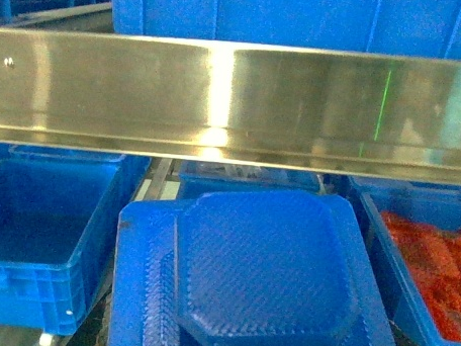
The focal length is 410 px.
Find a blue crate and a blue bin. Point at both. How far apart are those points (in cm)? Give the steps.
Blue crate: pixel (282, 283), depth ≈ 6.3 cm
Blue bin: pixel (415, 0), depth ≈ 32.7 cm
Gap in the image plane ≈ 24.0 cm
Depth gap = 32.7 - 6.3 = 26.4 cm
Straight-line distance = sqrt(gap in the image plane^2 + depth gap^2) = sqrt(24.0^2 + 26.4^2) = 35.7 cm
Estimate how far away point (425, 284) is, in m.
0.778
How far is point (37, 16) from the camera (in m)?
0.456
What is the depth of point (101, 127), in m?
0.355
